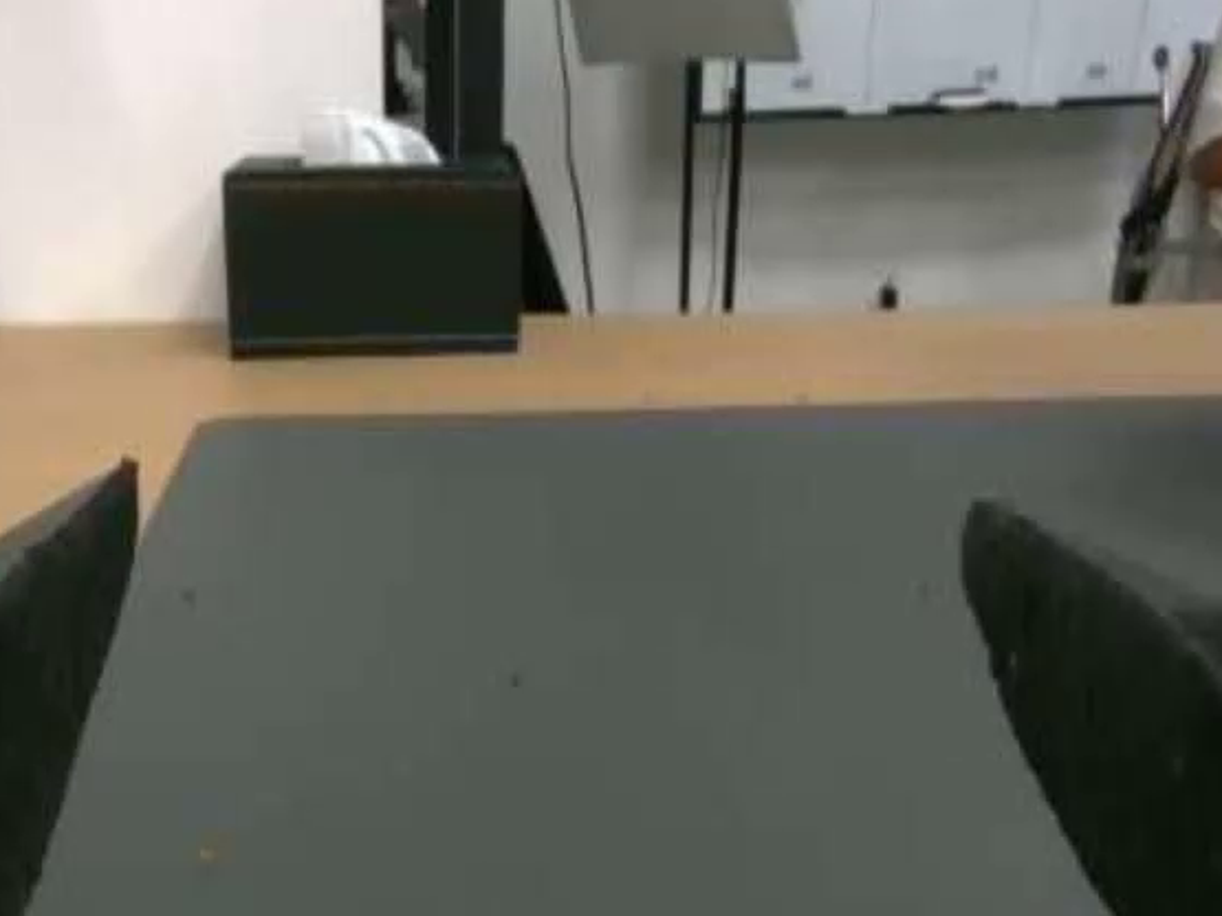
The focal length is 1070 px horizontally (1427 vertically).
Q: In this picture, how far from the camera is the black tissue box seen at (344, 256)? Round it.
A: 0.73 m
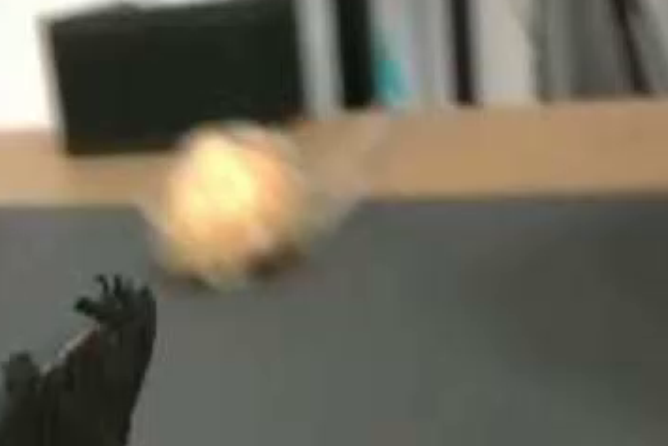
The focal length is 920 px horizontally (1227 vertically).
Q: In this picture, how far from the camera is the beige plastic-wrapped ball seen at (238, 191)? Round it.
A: 0.51 m
